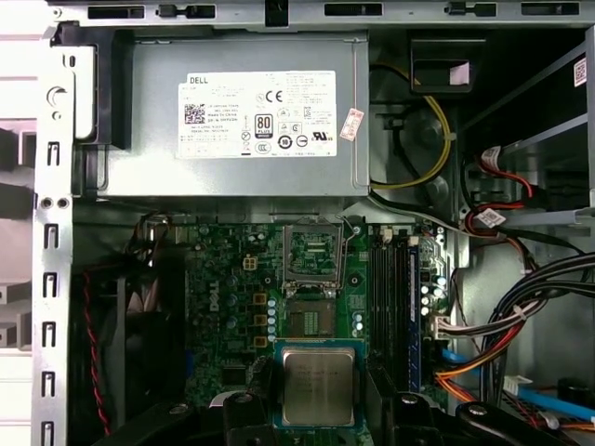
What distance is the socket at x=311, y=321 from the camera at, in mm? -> 317 millimeters
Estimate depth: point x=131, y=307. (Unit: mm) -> 208 millimeters
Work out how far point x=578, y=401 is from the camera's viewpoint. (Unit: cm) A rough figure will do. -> 29 centimeters
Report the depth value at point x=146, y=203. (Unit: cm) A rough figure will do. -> 21 centimeters
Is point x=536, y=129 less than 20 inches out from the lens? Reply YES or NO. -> YES
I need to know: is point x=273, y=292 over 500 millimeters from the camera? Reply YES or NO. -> NO
